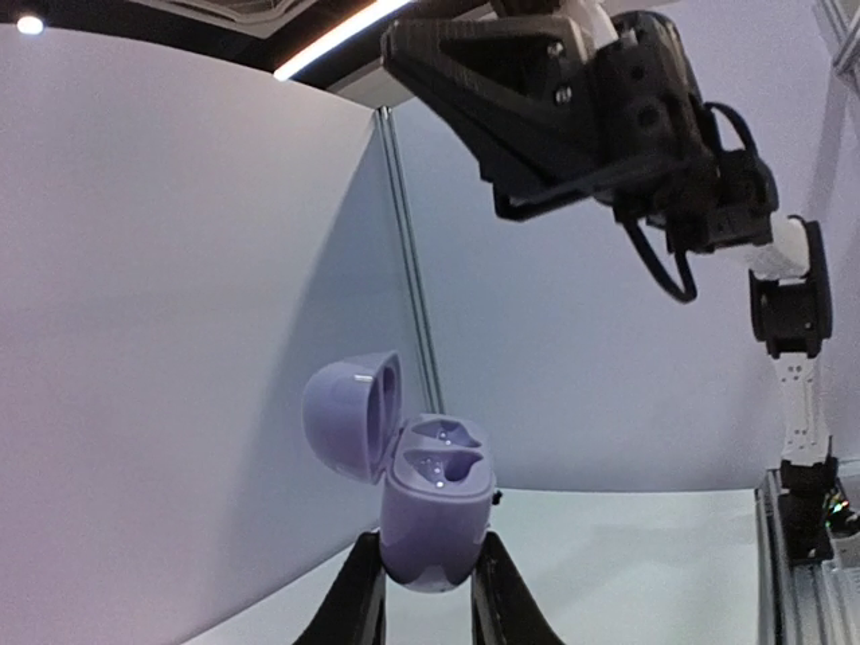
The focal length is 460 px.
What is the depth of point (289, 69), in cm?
247.6
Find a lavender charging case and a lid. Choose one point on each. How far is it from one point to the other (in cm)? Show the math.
Lavender charging case: pixel (432, 462), depth ≈ 8.2 cm
Lid: pixel (354, 397), depth ≈ 8.0 cm
Gap across the image ≈ 1.9 cm
Depth gap = 8.2 − 8.0 = 0.2 cm
Straight-line distance = √(gap across the image² + depth gap²) = √(1.9² + 0.2²) = 1.9 cm
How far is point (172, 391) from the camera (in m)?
0.59
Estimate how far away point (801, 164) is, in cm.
59.1
